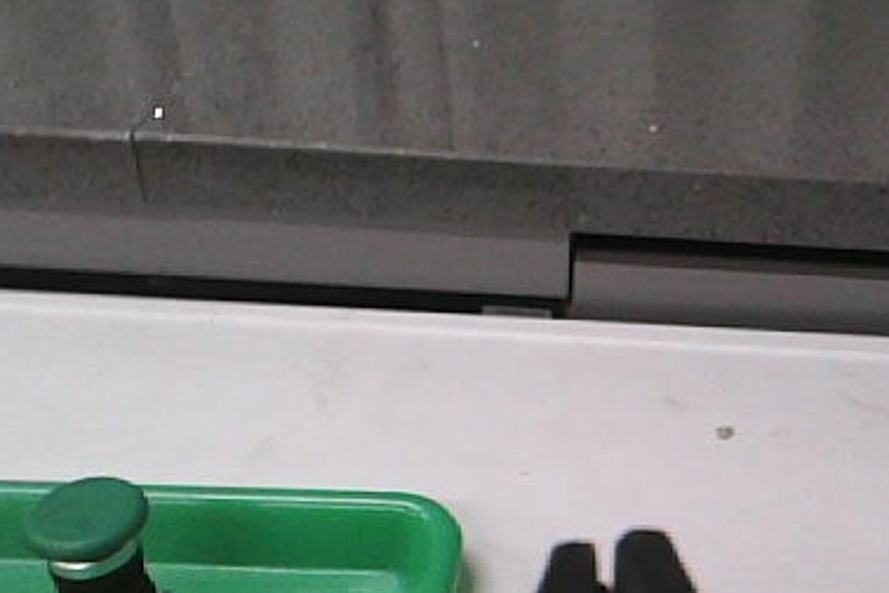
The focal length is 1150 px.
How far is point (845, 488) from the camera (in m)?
0.534
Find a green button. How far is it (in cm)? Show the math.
Location: (83, 518)
Edges: (29, 520), (144, 520)
Size in the image = 144 − 29 = 115 px
Physical size ≈ 3.6 cm
Depth = focal length × physical size / size in the image = 1150 × 3.6 / 115 = 36.0 cm
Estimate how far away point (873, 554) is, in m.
0.499
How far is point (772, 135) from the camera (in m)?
0.635
